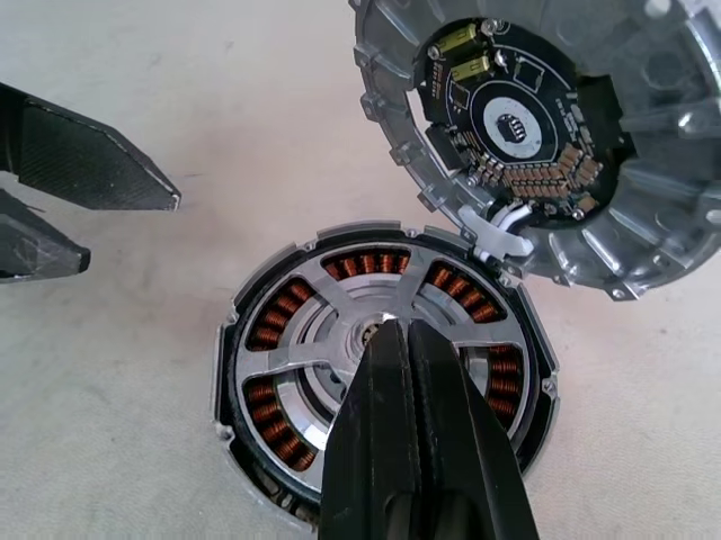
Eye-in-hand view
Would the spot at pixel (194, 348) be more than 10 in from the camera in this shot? No
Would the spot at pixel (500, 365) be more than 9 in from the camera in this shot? No
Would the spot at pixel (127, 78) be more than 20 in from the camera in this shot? No
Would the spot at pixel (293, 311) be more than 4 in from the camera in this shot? Yes
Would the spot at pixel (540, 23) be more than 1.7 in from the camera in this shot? Yes
